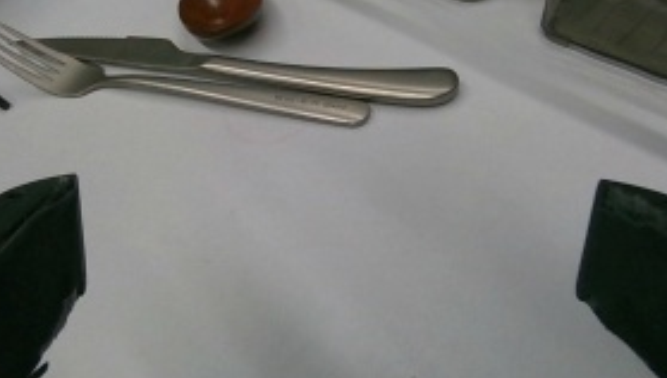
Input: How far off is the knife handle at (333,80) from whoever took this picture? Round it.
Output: Roughly 21 centimeters from the viewpoint.
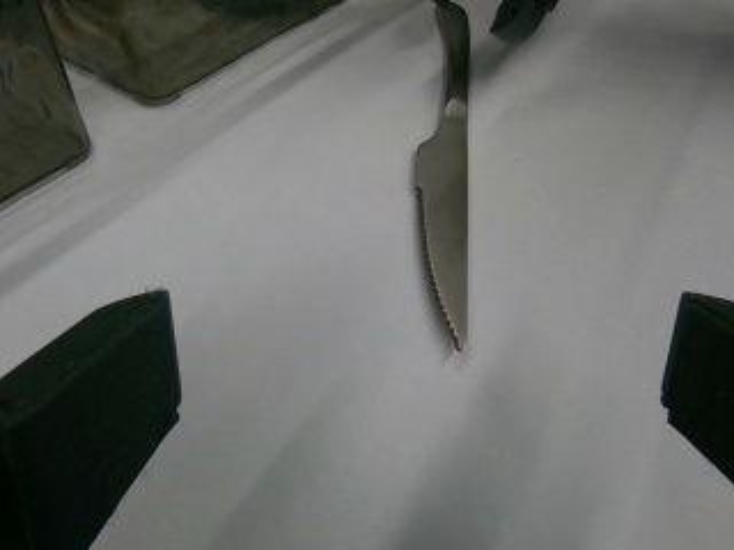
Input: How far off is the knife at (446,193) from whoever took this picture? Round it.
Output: Roughly 19 centimeters from the viewpoint.
